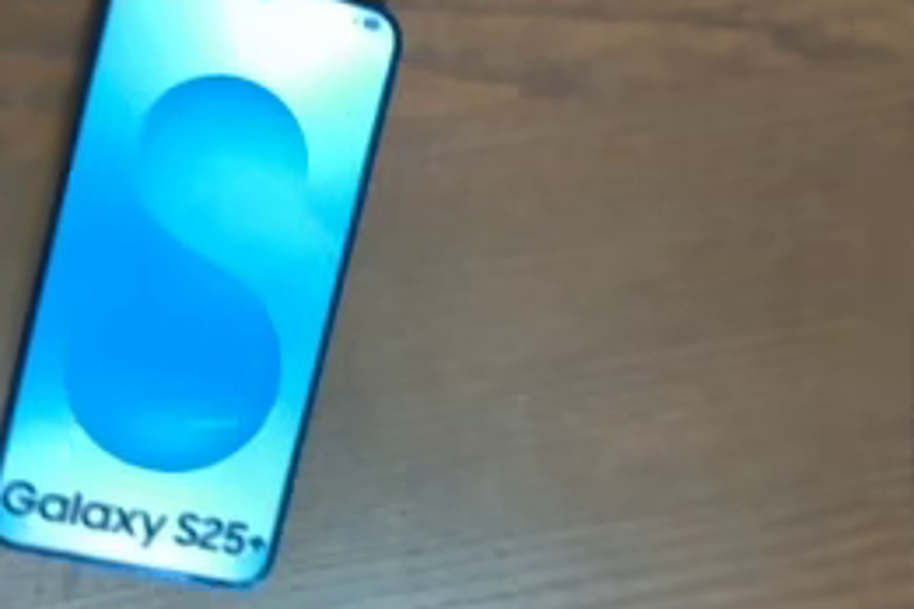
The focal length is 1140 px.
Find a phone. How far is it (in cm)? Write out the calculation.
Location: (246, 43)
Edges: (52, 229), (339, 294)
Span in pixels = √((339 - 52)² + (294 - 229)²) = 294 px
Physical span ≈ 7.4 cm
Distance = focal length × physical span / span in pixels = 1140 × 7.4 / 294 = 28.7 cm
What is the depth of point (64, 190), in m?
0.283
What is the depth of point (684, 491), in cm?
34.4
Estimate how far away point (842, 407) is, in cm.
35.4
